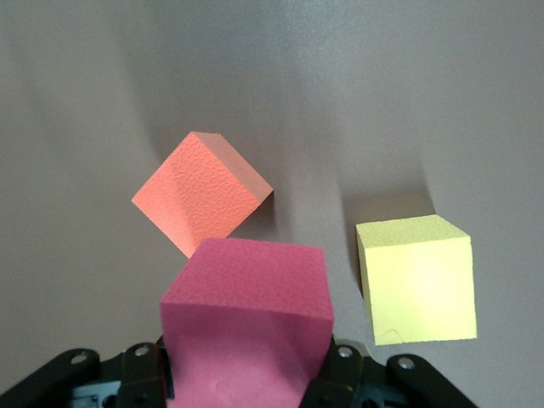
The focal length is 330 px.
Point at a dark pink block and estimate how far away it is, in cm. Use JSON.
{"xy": [246, 312], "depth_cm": 10.8}
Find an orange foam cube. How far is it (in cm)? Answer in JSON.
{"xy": [205, 189], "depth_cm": 20.1}
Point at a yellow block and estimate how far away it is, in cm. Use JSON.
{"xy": [416, 259], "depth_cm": 19.2}
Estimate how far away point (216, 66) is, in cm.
24.4
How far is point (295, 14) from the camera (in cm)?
22.9
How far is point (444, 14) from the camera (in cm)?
21.7
